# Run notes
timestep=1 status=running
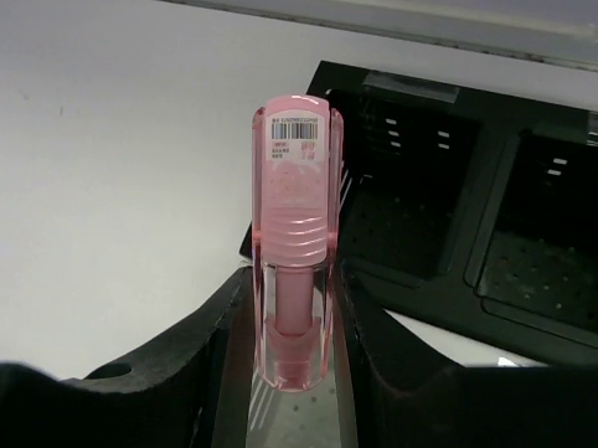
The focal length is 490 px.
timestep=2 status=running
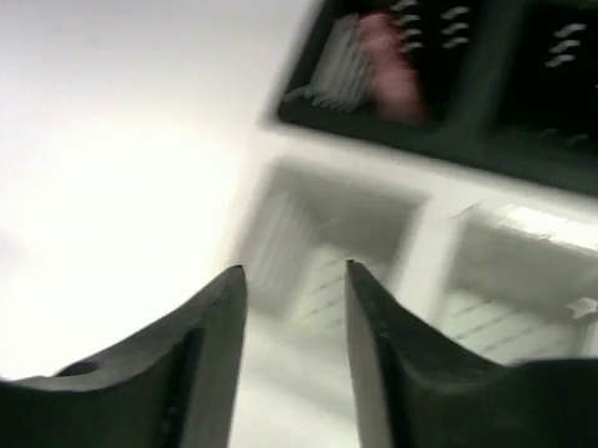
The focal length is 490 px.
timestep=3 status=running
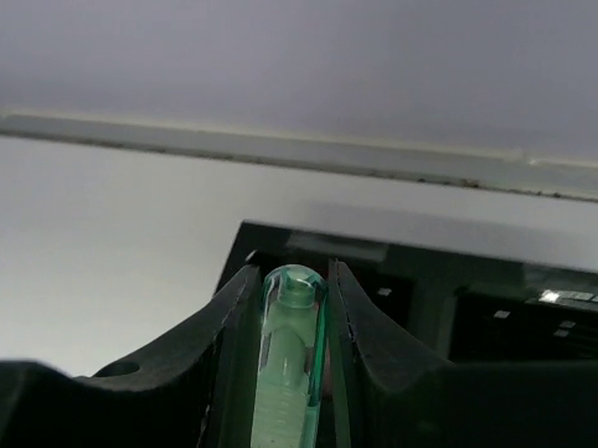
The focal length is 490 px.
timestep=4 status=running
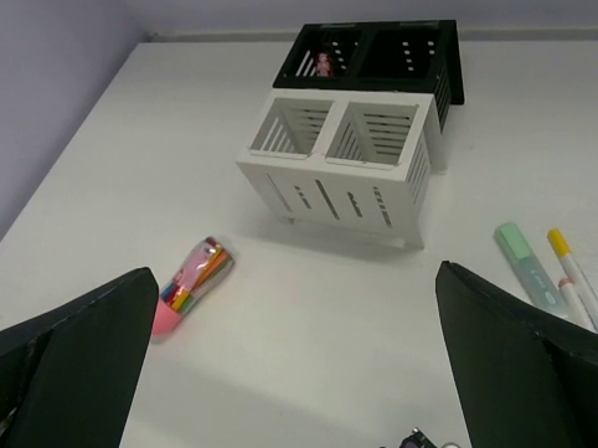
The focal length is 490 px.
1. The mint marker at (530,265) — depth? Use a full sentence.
From where the picture was taken, the mint marker at (530,265) is about 47.6 centimeters away.
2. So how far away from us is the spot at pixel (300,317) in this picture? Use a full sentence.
Along the camera's viewing axis, the spot at pixel (300,317) is 55.0 centimeters out.
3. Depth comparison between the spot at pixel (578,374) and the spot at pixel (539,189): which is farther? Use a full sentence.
Seen from the camera, of the spot at pixel (578,374) and the spot at pixel (539,189) the further one is the spot at pixel (539,189).
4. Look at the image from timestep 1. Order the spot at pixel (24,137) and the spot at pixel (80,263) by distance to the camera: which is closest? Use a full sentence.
Weighing the spot at pixel (24,137) against the spot at pixel (80,263) for camera distance, the nearer is the spot at pixel (80,263).
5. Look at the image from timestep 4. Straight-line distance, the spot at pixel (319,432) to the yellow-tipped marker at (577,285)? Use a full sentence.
The straight-line distance between the spot at pixel (319,432) and the yellow-tipped marker at (577,285) is 28.5 centimeters.
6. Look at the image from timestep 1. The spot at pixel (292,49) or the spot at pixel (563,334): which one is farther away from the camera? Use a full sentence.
Measured from the camera, the farther of the spot at pixel (292,49) and the spot at pixel (563,334) is the spot at pixel (292,49).
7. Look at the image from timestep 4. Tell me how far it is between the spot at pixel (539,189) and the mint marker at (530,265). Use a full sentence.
The spot at pixel (539,189) and the mint marker at (530,265) sit about 9.8 centimeters from each other.
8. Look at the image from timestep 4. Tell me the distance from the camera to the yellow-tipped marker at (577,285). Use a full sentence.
As far as I can tell, the yellow-tipped marker at (577,285) is 45.6 centimeters from the camera.
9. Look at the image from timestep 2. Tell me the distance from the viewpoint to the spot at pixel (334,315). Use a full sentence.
From where the picture was taken, the spot at pixel (334,315) is about 33.5 centimeters away.
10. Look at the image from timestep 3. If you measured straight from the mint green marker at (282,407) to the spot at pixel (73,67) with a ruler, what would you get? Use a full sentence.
The 3D distance between the mint green marker at (282,407) and the spot at pixel (73,67) comes to 41.4 centimeters.
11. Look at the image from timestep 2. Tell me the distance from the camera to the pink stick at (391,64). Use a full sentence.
Looking through the camera, the pink stick at (391,64) is about 28.8 centimeters away.
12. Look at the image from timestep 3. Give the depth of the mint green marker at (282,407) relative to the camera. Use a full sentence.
From where the picture was taken, the mint green marker at (282,407) is about 15.9 centimeters away.
